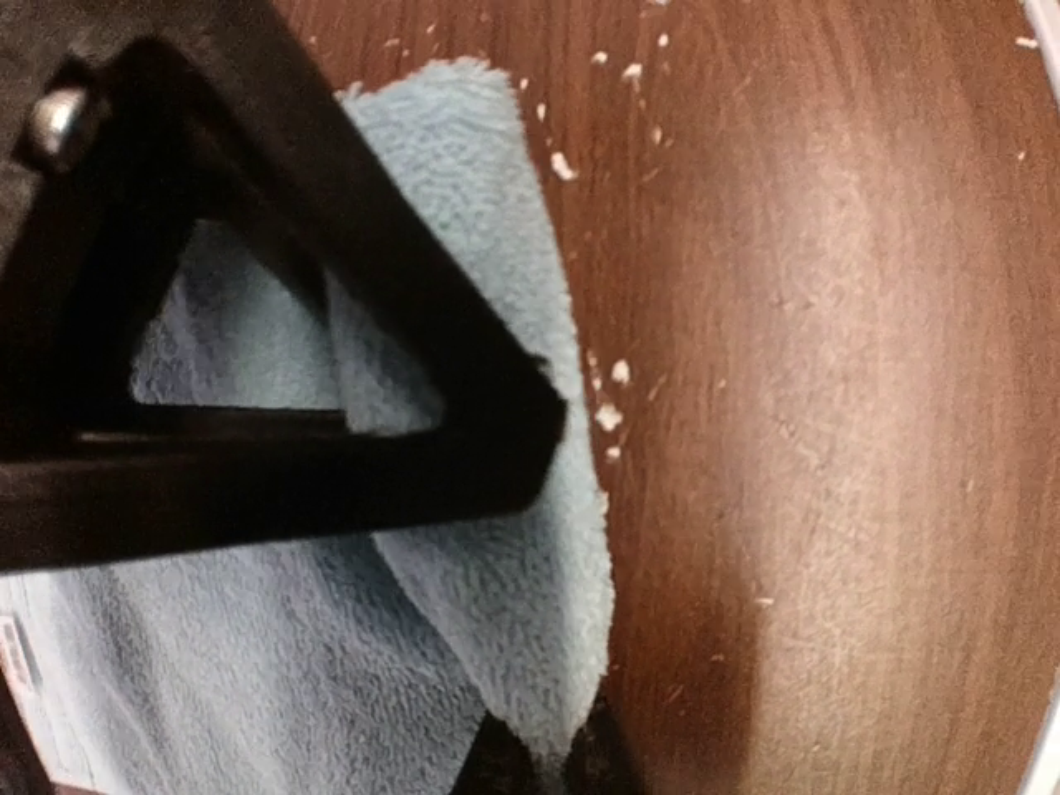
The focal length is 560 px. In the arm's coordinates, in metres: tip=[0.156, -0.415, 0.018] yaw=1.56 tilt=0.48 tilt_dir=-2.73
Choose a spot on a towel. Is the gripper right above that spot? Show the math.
Towel: pixel (340, 663)
Where the gripper would land: (549, 702)
Error right in the image ≈ -0.045 m
Error up in the image ≈ 0.001 m
Image right, in the arm's axes = (cos(yaw), sin(yaw)) = (cos(1.56), sin(1.56)) = (0.011, 1.000)
Image up, in the arm's axes = (-sin(yaw), cos(yaw)) = (-1.000, 0.011)
Move = error right × image right + error up × image up = -0.045 × (0.011, 1.000) + 0.001 × (-1.000, 0.011) = (-0.001, -0.045) m
New position = tip + move = (0.156, -0.415) + (-0.001, -0.045) = (0.155, -0.460) m
Length of the move = √((-0.001)² + (-0.045)²) = 0.045 m
Lined up (within 0.02 m)? 0.045 ≥ 0.02, so no
